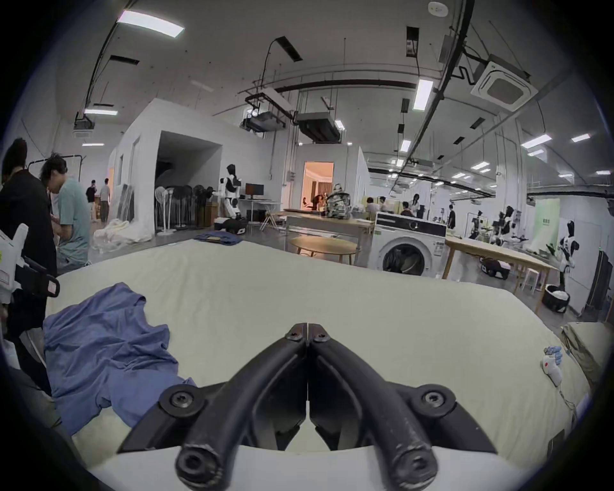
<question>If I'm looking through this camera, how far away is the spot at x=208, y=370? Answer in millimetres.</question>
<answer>I'd estimate 254 mm.</answer>
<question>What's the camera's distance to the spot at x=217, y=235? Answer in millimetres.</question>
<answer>Somewhere near 1049 mm.</answer>
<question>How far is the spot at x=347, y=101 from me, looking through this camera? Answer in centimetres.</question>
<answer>It's about 569.6 cm away.</answer>
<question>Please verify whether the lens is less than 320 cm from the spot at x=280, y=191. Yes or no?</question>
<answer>no</answer>
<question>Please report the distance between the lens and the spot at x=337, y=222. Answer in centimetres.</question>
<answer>152.0 cm, roughly.</answer>
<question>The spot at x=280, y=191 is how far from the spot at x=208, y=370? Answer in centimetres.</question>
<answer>That's roughly 627.8 cm.</answer>
